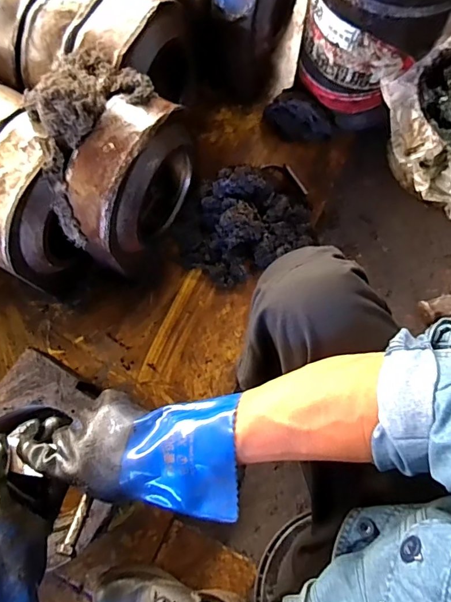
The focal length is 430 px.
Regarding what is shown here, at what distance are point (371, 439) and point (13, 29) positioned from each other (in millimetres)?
871

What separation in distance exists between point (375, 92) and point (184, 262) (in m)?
0.521

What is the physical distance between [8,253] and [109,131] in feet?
0.829

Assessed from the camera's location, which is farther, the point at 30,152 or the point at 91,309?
the point at 91,309

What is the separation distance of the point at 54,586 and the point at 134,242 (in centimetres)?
63.0

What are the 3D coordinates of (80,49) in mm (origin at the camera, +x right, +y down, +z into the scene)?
(-242, -417, 726)

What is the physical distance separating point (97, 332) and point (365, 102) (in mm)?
740

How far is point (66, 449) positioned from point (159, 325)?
485 millimetres

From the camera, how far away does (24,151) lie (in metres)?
0.672

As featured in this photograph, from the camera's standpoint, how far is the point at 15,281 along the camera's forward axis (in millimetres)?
954

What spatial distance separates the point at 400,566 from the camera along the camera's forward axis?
0.945ft

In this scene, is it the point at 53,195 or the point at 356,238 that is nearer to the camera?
the point at 53,195

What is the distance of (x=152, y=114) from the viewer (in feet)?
2.319

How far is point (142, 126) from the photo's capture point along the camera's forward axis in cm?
70.9

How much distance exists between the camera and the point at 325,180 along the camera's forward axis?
3.257 ft

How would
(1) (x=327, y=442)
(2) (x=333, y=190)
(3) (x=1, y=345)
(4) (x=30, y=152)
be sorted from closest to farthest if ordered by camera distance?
(1) (x=327, y=442) < (4) (x=30, y=152) < (3) (x=1, y=345) < (2) (x=333, y=190)

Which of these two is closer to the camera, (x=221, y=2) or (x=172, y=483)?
(x=172, y=483)

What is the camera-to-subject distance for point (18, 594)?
37.0cm

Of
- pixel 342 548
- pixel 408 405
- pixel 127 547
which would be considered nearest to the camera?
pixel 408 405

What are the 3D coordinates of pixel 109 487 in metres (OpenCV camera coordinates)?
(-0.111, 0.178, 0.410)

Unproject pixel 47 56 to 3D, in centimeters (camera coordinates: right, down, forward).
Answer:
(-30.9, -42.2, 75.6)

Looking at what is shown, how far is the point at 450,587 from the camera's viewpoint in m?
0.246

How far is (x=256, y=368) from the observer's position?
0.467 metres
